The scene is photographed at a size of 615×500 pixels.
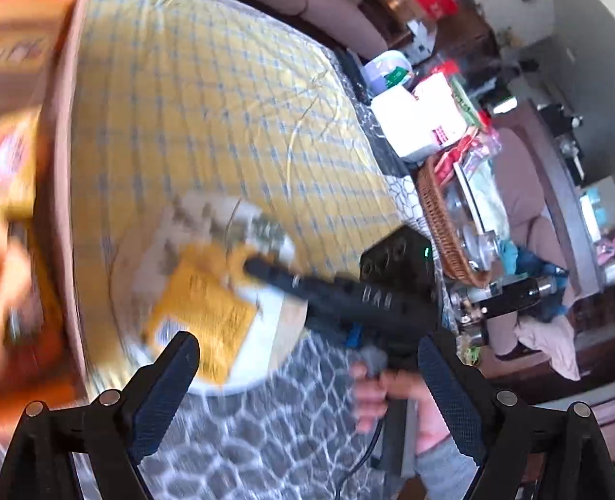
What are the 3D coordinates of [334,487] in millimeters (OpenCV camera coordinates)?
(26, 229, 223)

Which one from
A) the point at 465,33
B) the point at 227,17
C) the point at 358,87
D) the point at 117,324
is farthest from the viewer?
the point at 465,33

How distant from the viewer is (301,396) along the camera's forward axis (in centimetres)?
23.6

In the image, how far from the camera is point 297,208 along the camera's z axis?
31.8cm

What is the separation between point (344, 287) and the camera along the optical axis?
0.692ft

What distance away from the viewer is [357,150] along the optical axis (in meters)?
0.462

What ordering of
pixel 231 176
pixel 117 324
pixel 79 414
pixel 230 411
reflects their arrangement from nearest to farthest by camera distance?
pixel 79 414 < pixel 117 324 < pixel 230 411 < pixel 231 176

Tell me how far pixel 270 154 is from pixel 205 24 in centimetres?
23.2

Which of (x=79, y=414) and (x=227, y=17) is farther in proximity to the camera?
(x=227, y=17)

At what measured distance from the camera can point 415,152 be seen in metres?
0.618

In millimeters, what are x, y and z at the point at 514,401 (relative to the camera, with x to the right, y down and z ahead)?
(58, 43, 62)

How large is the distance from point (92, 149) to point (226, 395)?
0.210 meters

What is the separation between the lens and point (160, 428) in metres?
0.071

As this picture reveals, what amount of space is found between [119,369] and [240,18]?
19.89 inches

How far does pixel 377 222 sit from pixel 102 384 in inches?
15.10

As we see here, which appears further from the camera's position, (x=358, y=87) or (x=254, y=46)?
(x=358, y=87)

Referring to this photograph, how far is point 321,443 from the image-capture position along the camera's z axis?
0.232 m

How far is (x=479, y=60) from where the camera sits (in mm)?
1956

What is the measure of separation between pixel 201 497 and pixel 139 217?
0.205 metres

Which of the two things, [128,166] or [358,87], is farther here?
[358,87]

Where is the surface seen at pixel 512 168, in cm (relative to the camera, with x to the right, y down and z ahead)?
(125.7, -50.9, 148.5)

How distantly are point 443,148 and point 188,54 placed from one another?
0.569 m

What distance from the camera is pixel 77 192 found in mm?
160
